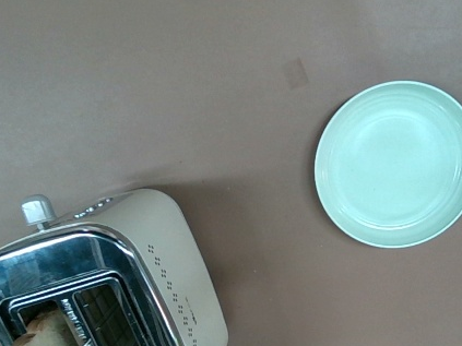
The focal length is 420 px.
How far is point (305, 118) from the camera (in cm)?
50.5
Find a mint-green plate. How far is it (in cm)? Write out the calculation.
Position in the image: (399, 159)
Opposite edges: (361, 92), (434, 236)
Size in pixels = √((434 - 361)² + (236 - 92)²) = 161 px
Actual size ≈ 20.0 cm
Distance = focal length × actual size / size in pixels = 420 × 20.0 / 161 = 52.2 cm
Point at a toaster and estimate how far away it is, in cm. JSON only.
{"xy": [117, 263], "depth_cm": 35.6}
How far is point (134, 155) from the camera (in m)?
0.511
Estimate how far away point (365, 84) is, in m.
0.496
